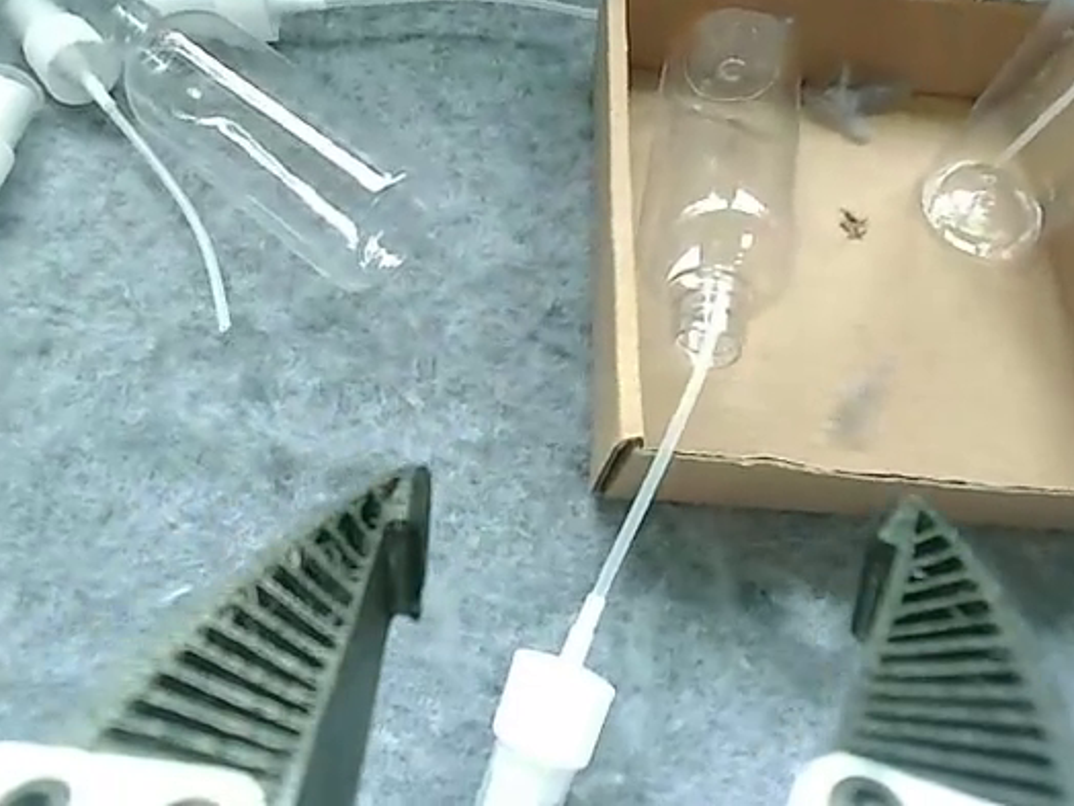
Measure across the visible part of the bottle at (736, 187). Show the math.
True size ≈ 4.5 cm
Endpoints: (645, 184), (791, 190)
Apparent size = √((791 − 645)² + (190 − 184)²) = 146 px
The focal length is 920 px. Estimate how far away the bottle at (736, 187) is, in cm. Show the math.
Depth = focal length × true size / apparent size = 920 × 4.5 / 146 = 28.4 cm
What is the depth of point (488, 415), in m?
0.255
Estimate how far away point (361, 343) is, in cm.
26.1
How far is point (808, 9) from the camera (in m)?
0.296
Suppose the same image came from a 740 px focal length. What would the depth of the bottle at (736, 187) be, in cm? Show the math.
Depth = focal length × true size / apparent size = 740 × 4.5 / 146 = 22.8 cm
